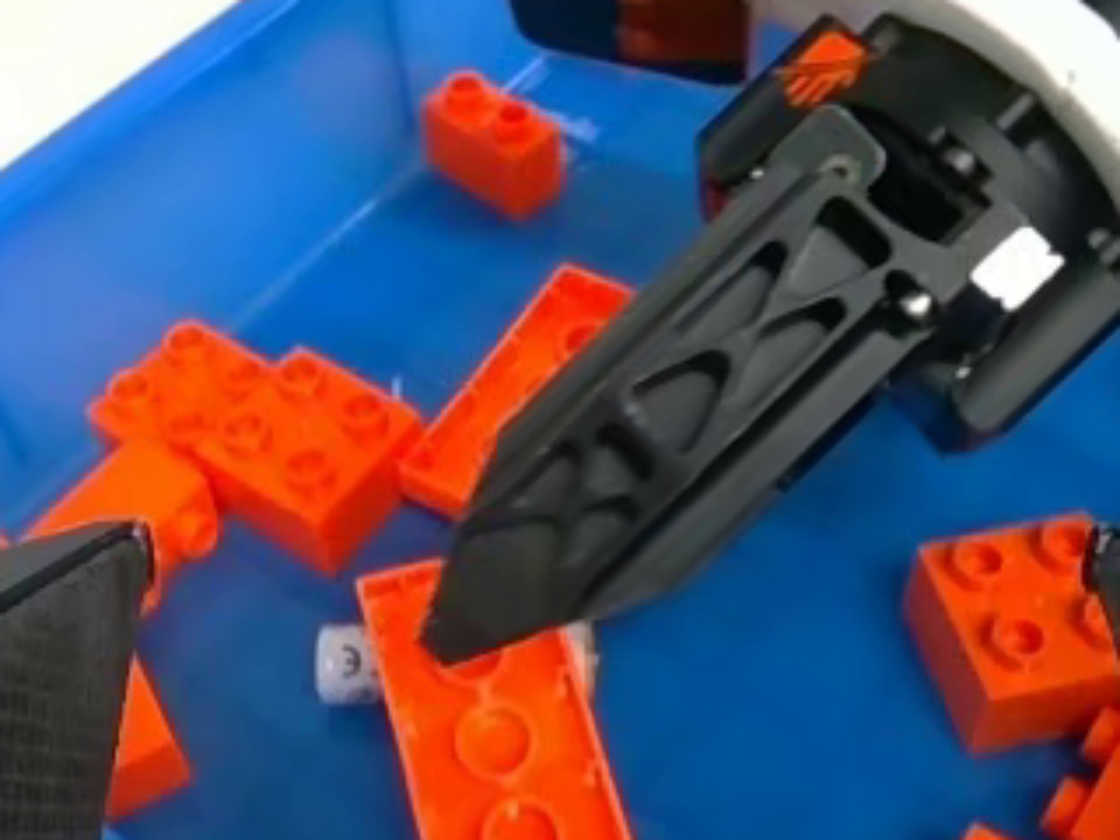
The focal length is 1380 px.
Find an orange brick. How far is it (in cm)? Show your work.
Position in the image: (516, 810)
Edges: (405, 773), (592, 726)
Span in pixels = sqrt((592 - 405)^2 + (773 - 726)^2) = 193 px
Real span ≈ 2.7 cm
Depth = focal length * real span / span in pixels = 1380 * 2.7 / 193 = 19.3 cm
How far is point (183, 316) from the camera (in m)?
0.27
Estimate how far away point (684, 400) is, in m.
0.17
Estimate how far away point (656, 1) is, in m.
0.19
